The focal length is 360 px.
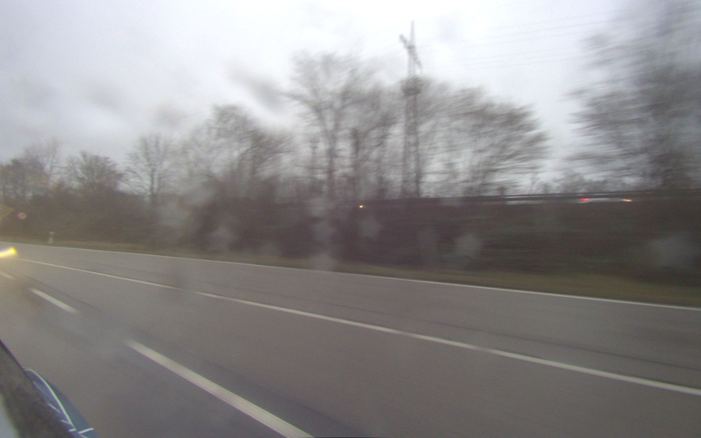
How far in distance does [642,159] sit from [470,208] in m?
7.36

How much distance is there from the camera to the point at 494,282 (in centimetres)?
875

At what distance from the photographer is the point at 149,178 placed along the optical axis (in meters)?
48.3

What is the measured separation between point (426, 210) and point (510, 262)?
4.24 m

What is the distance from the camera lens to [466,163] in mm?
31605

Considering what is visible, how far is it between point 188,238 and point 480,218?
21057mm

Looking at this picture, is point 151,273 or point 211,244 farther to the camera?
point 211,244

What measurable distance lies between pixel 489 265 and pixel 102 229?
33.7m

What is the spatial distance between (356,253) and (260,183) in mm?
9964

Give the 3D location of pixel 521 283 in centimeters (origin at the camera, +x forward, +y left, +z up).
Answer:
(868, -421, -151)

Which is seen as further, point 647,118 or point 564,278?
point 647,118

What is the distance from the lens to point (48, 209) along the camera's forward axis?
41721 mm

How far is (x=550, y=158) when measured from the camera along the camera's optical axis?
29043 millimetres

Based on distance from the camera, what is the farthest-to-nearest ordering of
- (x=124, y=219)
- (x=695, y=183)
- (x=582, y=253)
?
1. (x=124, y=219)
2. (x=695, y=183)
3. (x=582, y=253)

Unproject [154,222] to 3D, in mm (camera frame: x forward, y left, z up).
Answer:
(28985, 15127, -351)

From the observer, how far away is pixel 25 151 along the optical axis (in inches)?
2549

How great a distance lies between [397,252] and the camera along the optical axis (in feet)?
49.0

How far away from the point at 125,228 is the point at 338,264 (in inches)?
918

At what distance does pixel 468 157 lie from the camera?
102 ft

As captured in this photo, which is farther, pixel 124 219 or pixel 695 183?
pixel 124 219

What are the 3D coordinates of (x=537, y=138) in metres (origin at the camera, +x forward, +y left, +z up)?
(26.82, -14.18, 5.71)

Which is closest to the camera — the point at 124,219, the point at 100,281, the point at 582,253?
the point at 100,281

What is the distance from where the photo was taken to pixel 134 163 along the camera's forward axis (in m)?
47.7
